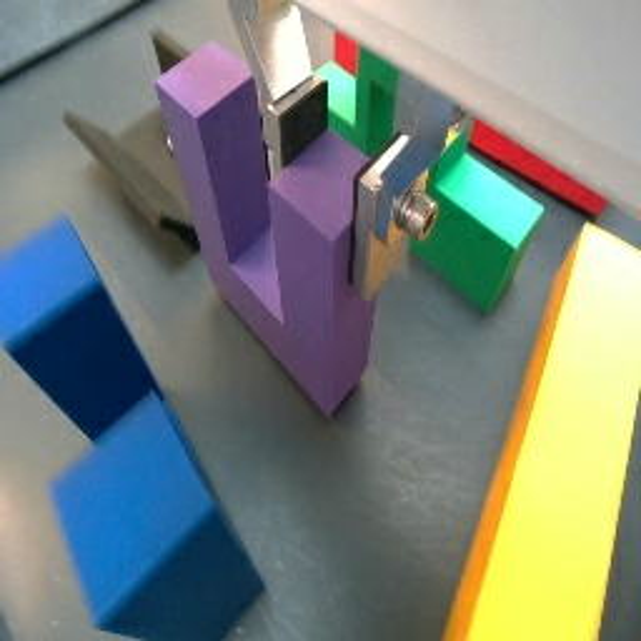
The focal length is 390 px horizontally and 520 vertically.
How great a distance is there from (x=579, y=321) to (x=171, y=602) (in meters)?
0.19

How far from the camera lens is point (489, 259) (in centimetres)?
21.2

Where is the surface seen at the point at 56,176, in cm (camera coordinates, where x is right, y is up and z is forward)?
(-20.0, 8.4, 30.0)

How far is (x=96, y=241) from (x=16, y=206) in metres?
0.08

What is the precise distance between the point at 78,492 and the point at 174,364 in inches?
5.23

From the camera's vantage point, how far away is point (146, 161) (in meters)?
0.29

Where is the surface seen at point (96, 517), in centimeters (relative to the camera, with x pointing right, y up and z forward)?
(-5.1, -3.5, 9.2)

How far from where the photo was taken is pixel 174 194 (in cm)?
27.9

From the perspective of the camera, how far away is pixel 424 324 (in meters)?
0.23

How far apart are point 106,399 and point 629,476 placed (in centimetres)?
24.1

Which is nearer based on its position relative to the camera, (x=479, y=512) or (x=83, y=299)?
(x=83, y=299)

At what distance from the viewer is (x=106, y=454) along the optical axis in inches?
3.87

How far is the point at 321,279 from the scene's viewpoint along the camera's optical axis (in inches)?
5.83

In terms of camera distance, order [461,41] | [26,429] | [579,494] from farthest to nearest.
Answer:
[26,429] > [579,494] > [461,41]

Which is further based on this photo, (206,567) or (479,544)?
(479,544)

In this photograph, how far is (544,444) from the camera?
16.0 cm

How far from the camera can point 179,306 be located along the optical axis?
24.2 cm

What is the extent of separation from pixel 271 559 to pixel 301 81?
15.3 centimetres

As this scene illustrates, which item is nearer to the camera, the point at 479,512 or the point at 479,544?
the point at 479,544

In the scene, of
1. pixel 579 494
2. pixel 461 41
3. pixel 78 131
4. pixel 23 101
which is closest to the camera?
pixel 461 41

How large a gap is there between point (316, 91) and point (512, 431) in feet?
0.50

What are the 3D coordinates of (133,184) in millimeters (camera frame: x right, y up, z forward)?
(-110, 63, 238)

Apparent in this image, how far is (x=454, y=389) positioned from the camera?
0.21 m
